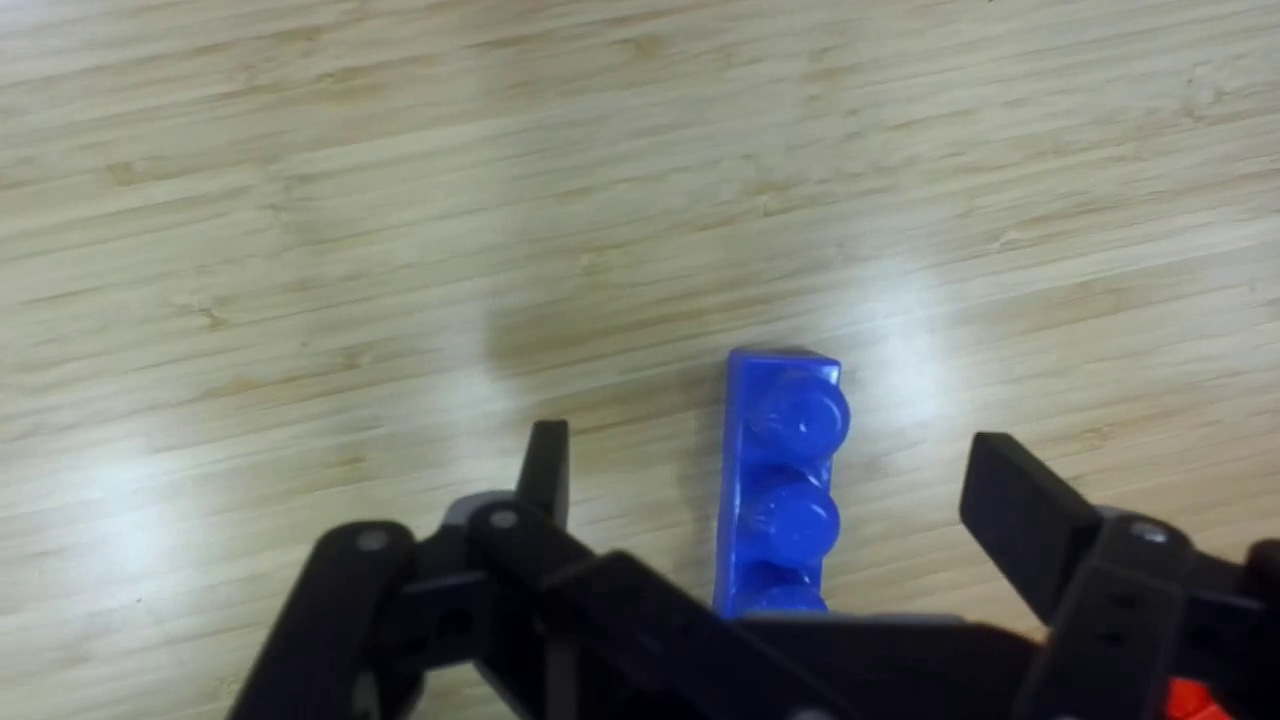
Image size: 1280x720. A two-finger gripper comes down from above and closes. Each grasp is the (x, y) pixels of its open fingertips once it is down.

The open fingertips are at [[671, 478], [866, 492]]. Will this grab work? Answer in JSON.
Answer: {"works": true}

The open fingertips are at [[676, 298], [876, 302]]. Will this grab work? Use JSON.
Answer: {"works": false, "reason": "misses"}

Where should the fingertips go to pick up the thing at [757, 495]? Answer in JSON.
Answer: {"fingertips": [[690, 478], [851, 479]]}

